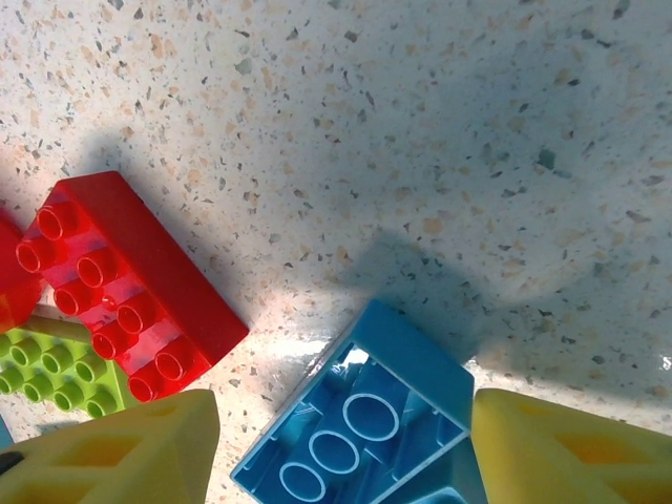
how far away is the upturned blue brick at [362, 410] from the camera in this shot
=> 3.9 in
How far does pixel [638, 285] lie from the point of view of this shot?
=> 3.3 in
In terms of depth, which comes first from the camera: pixel [549, 355] or pixel [78, 111]?
=> Pixel [549, 355]
How far does pixel [400, 339] lie from the point of view of this shot?
=> 3.9 in
